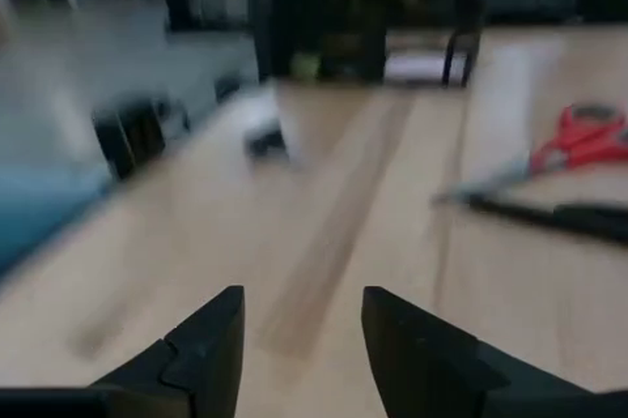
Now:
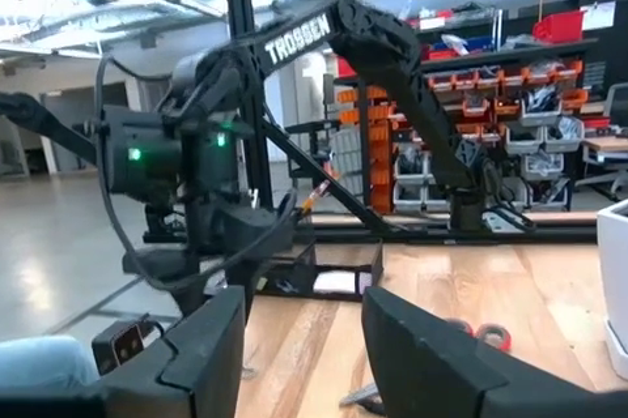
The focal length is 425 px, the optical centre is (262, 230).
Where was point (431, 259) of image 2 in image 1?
[543, 43]
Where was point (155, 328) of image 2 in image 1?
[177, 113]
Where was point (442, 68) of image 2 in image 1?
out of view
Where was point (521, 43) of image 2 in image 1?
out of view
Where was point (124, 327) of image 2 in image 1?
[134, 104]
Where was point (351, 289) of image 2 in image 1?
[436, 73]
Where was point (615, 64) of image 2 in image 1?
out of view
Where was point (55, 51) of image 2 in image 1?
out of view
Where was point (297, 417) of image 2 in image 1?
[369, 217]
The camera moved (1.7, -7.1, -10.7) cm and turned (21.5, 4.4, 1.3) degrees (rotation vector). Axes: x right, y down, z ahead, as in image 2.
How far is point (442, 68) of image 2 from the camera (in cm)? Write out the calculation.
In image 1: out of view, so can't triangulate
Estimated depth ≈ 207.4 cm
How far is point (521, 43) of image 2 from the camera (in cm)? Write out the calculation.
In image 1: out of view, so can't triangulate
Estimated depth ≈ 202.3 cm
